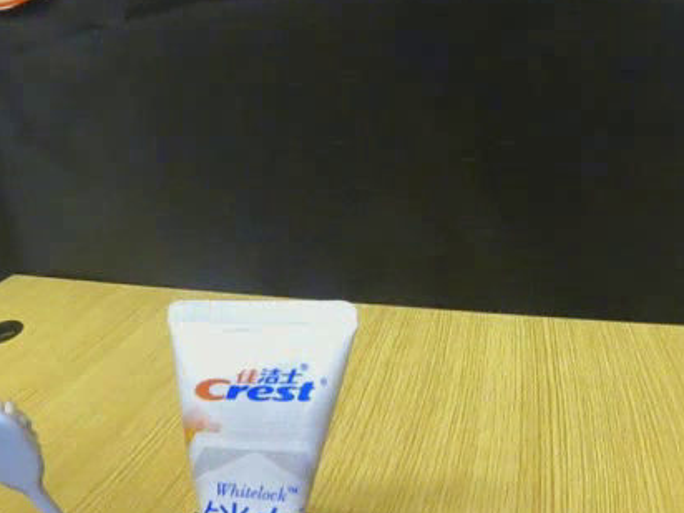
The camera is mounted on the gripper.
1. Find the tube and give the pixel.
x=261, y=417
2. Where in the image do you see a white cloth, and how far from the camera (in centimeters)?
no white cloth visible
